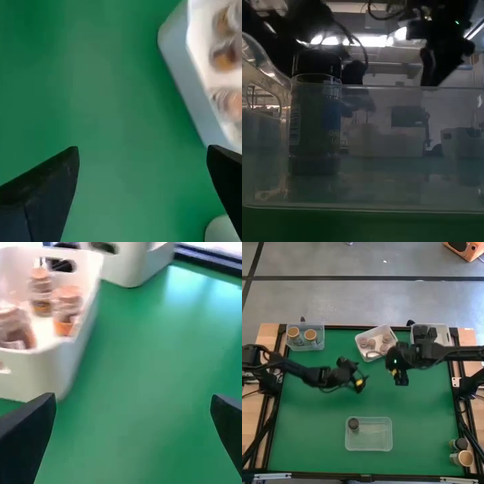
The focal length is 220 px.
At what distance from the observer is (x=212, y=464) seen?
18.9 centimetres

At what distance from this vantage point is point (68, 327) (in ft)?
0.87

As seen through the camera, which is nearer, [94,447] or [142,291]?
[94,447]

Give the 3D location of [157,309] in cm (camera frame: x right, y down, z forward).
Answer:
(5.7, -8.5, 34.9)

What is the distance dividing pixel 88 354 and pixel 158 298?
0.17 m

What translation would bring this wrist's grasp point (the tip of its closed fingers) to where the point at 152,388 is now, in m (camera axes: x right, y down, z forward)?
(0.031, 0.007, 0.132)

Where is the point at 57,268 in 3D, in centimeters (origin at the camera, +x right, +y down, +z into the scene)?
(-11.6, -17.2, 39.0)

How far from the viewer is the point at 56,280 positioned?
302mm

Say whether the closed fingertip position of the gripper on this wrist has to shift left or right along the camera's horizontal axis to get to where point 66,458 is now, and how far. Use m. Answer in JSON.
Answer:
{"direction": "left", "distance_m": 0.050}

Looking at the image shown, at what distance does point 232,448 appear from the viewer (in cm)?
9.1

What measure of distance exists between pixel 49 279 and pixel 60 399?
175 mm

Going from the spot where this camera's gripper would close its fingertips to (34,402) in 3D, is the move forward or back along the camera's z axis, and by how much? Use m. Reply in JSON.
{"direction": "back", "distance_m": 0.020}

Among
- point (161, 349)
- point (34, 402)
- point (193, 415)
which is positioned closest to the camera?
point (34, 402)

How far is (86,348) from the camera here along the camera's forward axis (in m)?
0.28

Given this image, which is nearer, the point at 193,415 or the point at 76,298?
the point at 193,415

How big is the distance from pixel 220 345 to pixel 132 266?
0.18 m

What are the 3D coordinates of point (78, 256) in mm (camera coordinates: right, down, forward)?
(-57, -143, 289)

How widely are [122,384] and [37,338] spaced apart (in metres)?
0.13

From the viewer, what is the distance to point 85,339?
26.7 cm

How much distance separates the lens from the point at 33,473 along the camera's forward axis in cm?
8.1

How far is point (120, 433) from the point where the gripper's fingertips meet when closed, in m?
0.10

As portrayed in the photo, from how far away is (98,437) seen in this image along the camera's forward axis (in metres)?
0.20

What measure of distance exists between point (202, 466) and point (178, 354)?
0.14 m

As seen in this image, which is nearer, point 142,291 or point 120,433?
point 120,433

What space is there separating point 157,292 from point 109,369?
200mm

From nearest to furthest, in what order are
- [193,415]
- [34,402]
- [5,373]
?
[34,402] → [5,373] → [193,415]

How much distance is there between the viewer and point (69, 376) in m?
0.22
